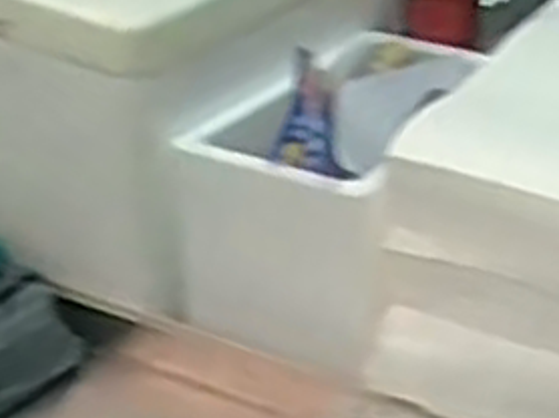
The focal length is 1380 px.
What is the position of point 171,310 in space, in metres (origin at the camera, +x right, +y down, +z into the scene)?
(-0.076, 0.072, 0.992)

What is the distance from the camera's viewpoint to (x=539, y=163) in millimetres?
781

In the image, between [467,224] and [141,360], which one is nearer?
[467,224]

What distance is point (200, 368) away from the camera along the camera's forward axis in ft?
3.13

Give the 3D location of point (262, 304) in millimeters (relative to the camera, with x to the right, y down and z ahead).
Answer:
(-11, 64, 924)

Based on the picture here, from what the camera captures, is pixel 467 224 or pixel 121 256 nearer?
pixel 467 224

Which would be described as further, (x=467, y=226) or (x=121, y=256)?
(x=121, y=256)

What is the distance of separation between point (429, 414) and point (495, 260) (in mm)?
122

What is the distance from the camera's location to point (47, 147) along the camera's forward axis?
971mm

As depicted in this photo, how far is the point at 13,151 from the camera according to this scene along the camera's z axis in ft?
3.25

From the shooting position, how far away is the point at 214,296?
0.95 metres

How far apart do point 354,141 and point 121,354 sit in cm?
22.7

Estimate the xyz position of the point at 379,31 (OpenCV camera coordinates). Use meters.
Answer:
(0.079, -0.142, 1.101)

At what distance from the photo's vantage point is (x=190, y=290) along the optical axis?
96.6 cm

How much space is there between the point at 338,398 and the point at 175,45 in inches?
9.74

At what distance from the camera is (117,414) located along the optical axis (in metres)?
0.97

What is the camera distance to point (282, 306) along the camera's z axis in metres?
0.91

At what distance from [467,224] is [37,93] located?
325 mm

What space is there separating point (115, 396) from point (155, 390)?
1.16 inches

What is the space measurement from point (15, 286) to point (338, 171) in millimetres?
256

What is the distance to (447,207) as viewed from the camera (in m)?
0.78
